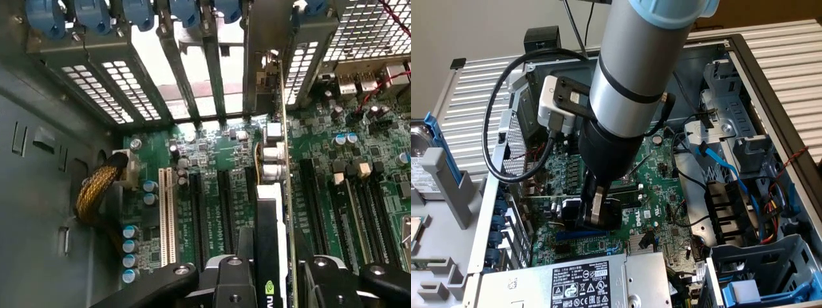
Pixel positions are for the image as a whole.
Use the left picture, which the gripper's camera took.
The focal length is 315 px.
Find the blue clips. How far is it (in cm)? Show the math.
Position in the image: (92, 8)
Edge pixels: (76, 12), (105, 6)
Span in the image = √((105 − 76)² + (12 − 6)²) = 30 px
True span ≈ 1.3 cm
Depth = focal length × true span ÷ span in the image = 315 × 1.3 ÷ 30 = 13.7 cm
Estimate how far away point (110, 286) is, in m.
0.201
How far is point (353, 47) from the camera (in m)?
0.218
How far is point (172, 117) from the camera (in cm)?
24.0
